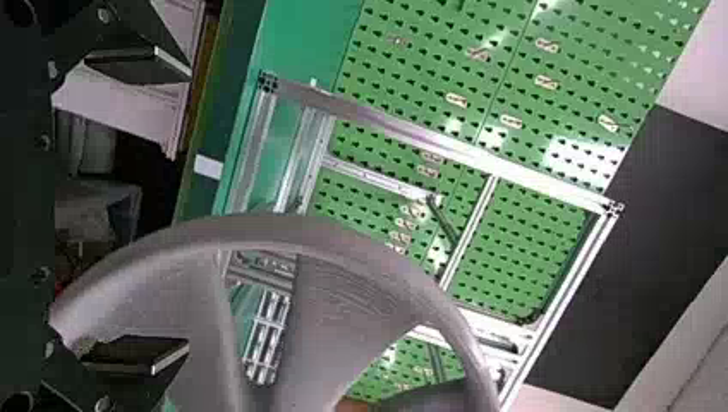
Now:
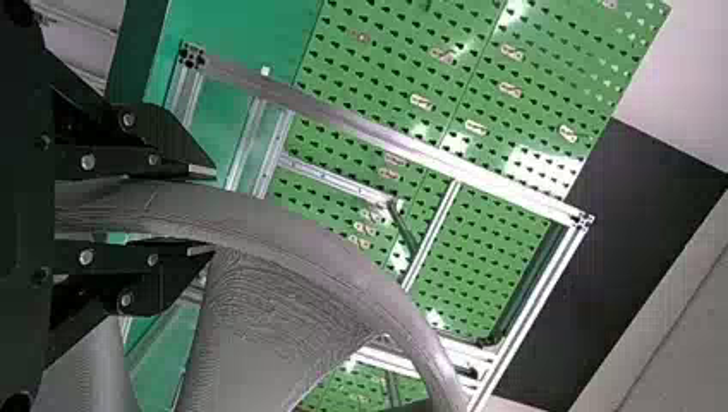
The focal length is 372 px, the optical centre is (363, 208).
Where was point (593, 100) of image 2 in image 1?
[633, 88]
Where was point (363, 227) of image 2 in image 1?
[403, 222]
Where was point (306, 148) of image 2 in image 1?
[347, 149]
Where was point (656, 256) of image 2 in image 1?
[709, 245]
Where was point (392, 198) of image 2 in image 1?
[431, 193]
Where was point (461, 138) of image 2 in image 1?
[496, 132]
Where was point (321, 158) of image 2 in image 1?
[362, 158]
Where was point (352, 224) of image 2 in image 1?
[393, 219]
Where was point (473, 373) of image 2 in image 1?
[514, 348]
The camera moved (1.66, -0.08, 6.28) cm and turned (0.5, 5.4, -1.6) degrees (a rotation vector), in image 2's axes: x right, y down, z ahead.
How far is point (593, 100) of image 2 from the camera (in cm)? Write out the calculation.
Match in image 1: (633, 88)
Lens distortion: small
Without the rotation = (633, 88) rotated by (-0.5, -5.4, 1.6) degrees = (585, 105)
Disparity in x = 585 - 593 = -8 px, too small to triangulate
Depth: about 121.0 cm
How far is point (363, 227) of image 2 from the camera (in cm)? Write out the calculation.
Match in image 1: (403, 222)
Lens distortion: small
Without the rotation = (403, 222) rotated by (-0.5, -5.4, 1.6) degrees = (367, 226)
Disparity in x = 367 - 363 = 4 px, too small to triangulate
Depth: about 126.4 cm
